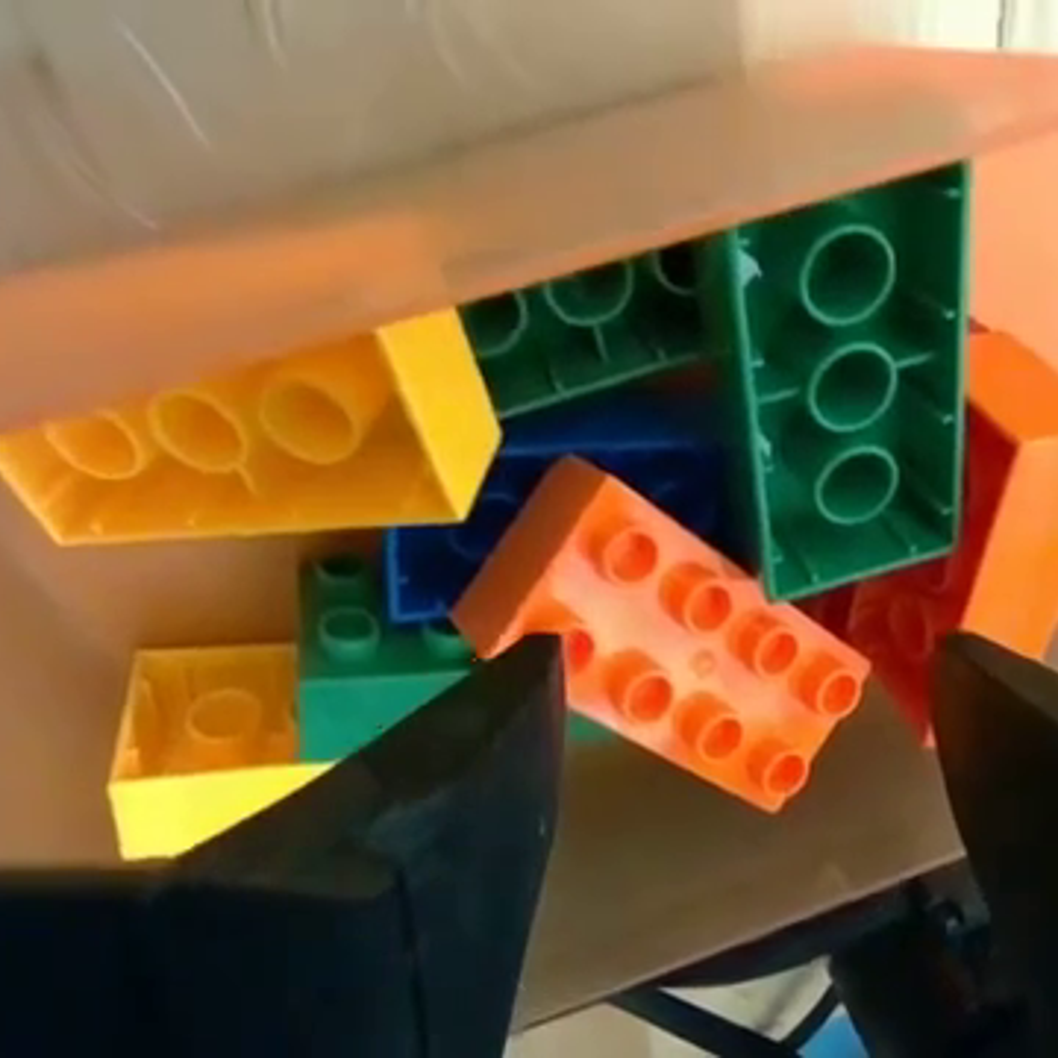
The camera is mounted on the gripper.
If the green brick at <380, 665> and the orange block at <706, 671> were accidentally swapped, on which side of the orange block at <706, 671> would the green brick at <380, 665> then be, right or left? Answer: Right
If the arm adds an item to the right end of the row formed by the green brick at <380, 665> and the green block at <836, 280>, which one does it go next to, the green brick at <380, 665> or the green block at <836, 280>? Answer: The green block
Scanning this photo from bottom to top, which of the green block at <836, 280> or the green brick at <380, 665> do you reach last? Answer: The green block
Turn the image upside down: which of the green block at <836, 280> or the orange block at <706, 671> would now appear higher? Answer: The orange block
